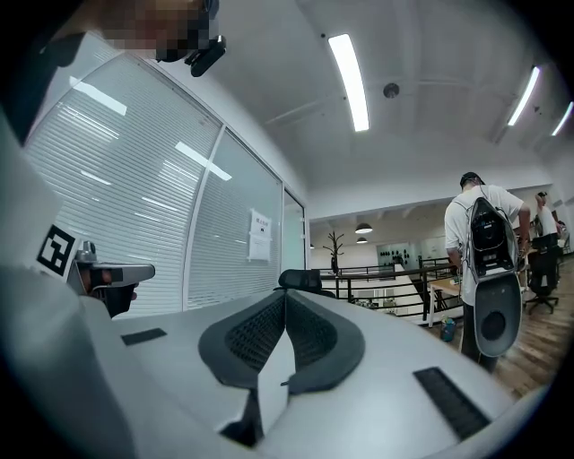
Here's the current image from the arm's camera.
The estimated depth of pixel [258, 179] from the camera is 143 cm.
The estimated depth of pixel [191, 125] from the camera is 75 cm.
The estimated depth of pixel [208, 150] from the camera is 89 cm.
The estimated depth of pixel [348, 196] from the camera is 250 cm.
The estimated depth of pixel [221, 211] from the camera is 96 cm.
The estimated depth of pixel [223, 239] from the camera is 95 cm.
